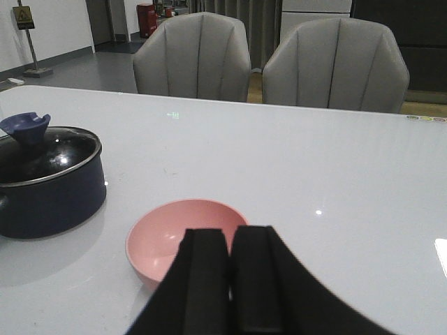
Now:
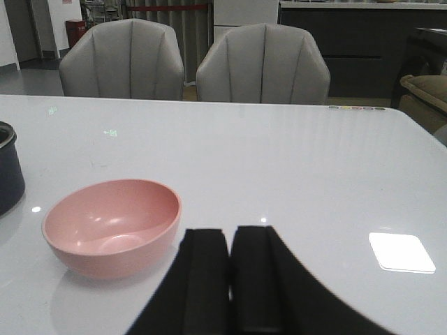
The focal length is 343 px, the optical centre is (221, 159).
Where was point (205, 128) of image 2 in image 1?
[272, 137]
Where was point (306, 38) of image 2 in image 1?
[385, 34]
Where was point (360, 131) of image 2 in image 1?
[441, 150]
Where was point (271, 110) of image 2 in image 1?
[341, 118]
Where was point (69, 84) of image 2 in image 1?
[141, 78]
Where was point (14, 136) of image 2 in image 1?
[100, 148]
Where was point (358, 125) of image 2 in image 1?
[440, 143]
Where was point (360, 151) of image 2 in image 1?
[440, 176]
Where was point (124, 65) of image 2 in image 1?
[193, 60]
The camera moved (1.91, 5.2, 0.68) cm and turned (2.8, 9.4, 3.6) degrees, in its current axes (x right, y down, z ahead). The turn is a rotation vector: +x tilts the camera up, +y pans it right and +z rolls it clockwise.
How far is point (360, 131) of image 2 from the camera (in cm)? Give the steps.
Match in image 1: (441, 150)
Lens distortion: small
Without the rotation = (441, 150) rotated by (-2.8, -9.4, -3.6) degrees = (368, 156)
Parallax in y = 156 - 131 = 25 px
Pixels from centre = 156 - 159 = -3 px
Depth = (focal length * move down - pixels from centre * move ahead) / parallax = (343 * 5.2 - (-3) * 0.68) / 25 = (1783.6 - (-2.04)) / 25 = 1785.64 / 25 = 71.4 cm
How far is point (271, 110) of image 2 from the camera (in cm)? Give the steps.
Match in image 1: (341, 118)
Lens distortion: small
Without the rotation = (341, 118) rotated by (-2.8, -9.4, -3.6) degrees = (278, 131)
Parallax in y = 131 - 110 = 21 px
Pixels from centre = 131 - 159 = -28 px
Depth = (focal length * move down - pixels from centre * move ahead) / parallax = (343 * 5.2 - (-28) * 0.68) / 21 = (1783.6 - (-19.04)) / 21 = 1802.64 / 21 = 85.8 cm
